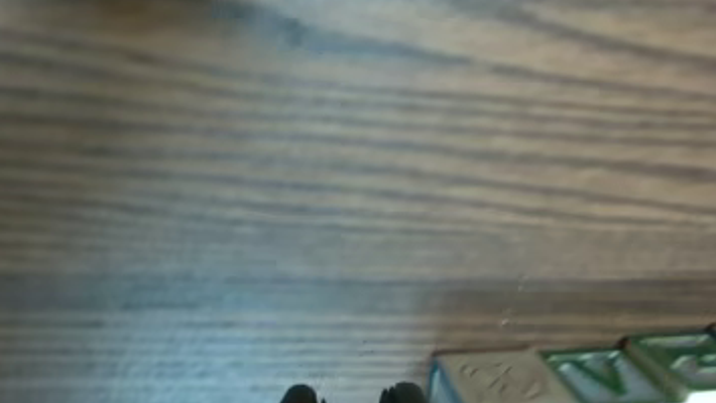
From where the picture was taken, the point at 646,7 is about 6.5 inches away.
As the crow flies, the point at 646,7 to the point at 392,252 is 3.5 inches.
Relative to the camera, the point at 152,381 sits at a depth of 6.6 inches.
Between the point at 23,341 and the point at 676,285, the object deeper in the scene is the point at 676,285.
